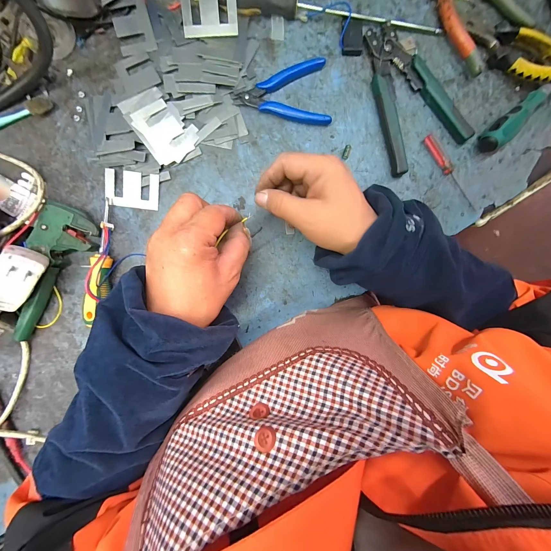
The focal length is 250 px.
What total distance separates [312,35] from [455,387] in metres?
0.425

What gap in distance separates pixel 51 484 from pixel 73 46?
477 mm

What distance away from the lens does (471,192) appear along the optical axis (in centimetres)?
33.6

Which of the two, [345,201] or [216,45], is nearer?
[345,201]

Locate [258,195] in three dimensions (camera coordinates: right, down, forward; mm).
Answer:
(-17, -83, 259)

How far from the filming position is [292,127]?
0.325 meters

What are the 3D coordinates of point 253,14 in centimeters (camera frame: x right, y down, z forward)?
(-2.8, -32.8, 31.2)

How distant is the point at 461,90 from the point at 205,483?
519 mm

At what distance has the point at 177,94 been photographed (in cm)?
31.2

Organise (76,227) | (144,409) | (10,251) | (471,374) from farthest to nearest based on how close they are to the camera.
(76,227)
(10,251)
(144,409)
(471,374)

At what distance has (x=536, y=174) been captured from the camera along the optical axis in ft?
1.111

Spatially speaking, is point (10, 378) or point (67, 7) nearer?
point (67, 7)

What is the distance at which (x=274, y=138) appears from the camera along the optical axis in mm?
327

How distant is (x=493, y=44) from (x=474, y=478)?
0.481 metres

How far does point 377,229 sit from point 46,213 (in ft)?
1.235

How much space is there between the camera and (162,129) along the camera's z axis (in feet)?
1.010

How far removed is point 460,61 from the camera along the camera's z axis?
32.7cm

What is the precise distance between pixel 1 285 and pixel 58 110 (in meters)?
0.225

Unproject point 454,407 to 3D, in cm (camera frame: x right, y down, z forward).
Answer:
(11.1, 8.2, 15.4)

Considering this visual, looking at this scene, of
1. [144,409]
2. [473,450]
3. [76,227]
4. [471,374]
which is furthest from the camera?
[76,227]

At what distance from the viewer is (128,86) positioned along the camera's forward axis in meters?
0.316

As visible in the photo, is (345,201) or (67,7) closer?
(345,201)

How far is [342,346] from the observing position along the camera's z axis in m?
0.221
